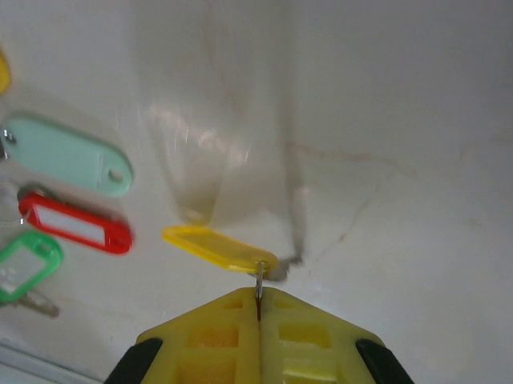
[request] How far apart, point to point, are the mint tag at x=71, y=155 and the yellow key tag at x=216, y=246 in centimeters? Round it.
[reply] 6 cm
[request] Can you estimate how long the yellow key tag at x=216, y=246 is in centimeters? Round it.
[reply] 5 cm
[request] Tell me the distance from the viewpoint to the yellow key tag at x=216, y=246. Measure in centimeters. Round it.
[reply] 13 cm
[request] Camera-to-mint tag at x=71, y=155 range in centimeters? Round it.
[reply] 11 cm
